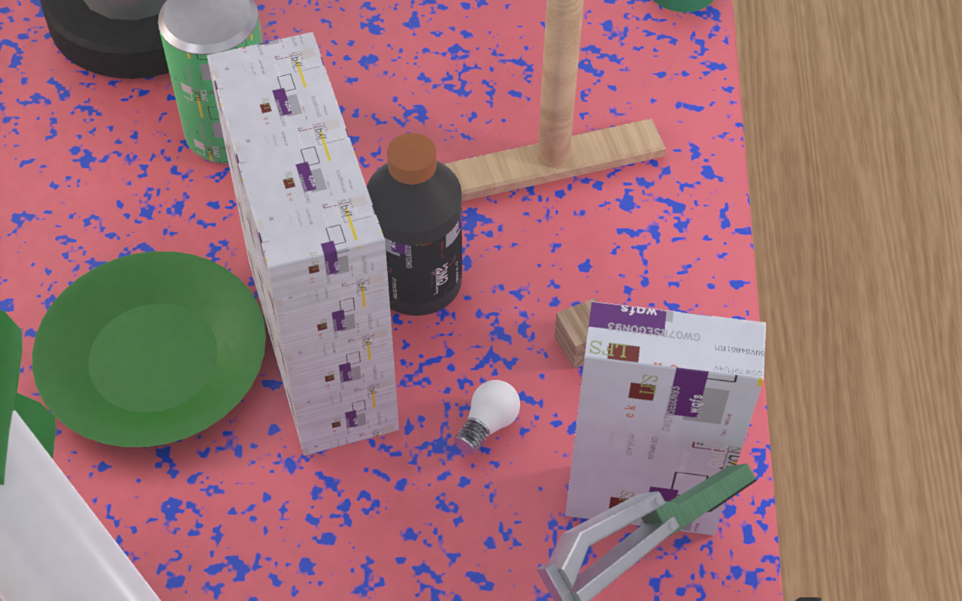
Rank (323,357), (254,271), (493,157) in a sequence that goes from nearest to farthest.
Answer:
(323,357) < (254,271) < (493,157)

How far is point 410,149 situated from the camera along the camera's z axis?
929mm

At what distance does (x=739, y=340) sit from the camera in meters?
0.793

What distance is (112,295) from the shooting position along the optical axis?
1018 mm

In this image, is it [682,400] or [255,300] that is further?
[255,300]

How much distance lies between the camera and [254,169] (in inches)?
32.59

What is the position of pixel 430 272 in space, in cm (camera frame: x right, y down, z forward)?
(-3.3, -1.8, 98.4)

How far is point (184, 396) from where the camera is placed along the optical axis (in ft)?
3.225

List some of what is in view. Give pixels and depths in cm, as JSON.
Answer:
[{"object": "plate", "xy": [149, 348], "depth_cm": 100.3}, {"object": "box", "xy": [310, 240], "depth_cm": 80.2}]

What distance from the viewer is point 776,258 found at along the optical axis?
2.074 metres

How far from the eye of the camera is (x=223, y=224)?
3.494 feet

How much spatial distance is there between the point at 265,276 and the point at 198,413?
0.514ft

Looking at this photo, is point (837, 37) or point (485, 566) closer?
point (485, 566)

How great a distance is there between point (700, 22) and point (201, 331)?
1.502 feet

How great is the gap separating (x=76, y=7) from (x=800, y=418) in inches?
44.53

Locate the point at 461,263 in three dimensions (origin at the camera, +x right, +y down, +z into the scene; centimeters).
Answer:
(-1.3, -2.5, 101.6)

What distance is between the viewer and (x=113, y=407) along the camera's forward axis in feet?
3.204

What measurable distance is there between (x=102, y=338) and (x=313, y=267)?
0.866ft
